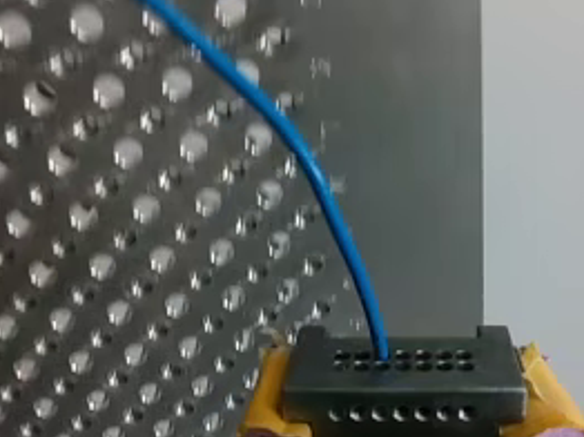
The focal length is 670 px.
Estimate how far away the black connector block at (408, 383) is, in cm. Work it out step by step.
Physical size: about 3.9 cm
Opposite edges: (284, 383), (522, 383)
Size in the image = 522 - 284 = 238 px
Distance = focal length * physical size / size in the image = 670 * 3.9 / 238 = 11.0 cm
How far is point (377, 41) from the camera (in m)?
0.200
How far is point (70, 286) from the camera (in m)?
0.233
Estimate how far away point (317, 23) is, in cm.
19.5
